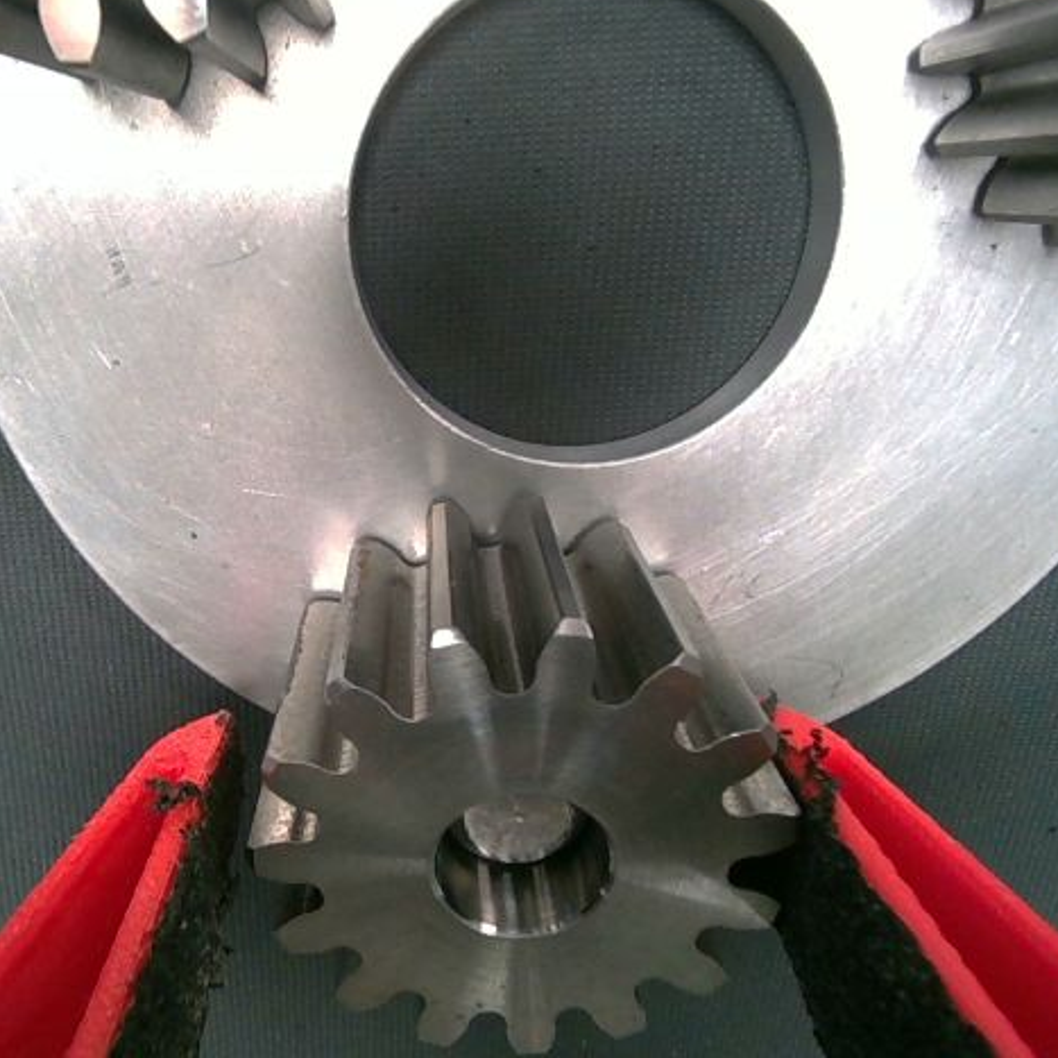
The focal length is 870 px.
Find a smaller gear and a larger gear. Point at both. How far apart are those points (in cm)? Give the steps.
Smaller gear: pixel (132, 28), depth ≈ 6.8 cm
Larger gear: pixel (519, 773), depth ≈ 7.6 cm
Offset in the image plane ≈ 6.9 cm
Depth offset = 7.6 - 6.8 = 0.8 cm
Distance = sqrt(offset in the image plane^2 + depth offset^2) = sqrt(6.9^2 + 0.8^2) = 6.9 cm
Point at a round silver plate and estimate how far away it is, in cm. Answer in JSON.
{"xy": [207, 413], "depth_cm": 9.9}
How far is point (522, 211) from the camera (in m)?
0.10
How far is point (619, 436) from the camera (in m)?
0.10
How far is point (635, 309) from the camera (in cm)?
10.0
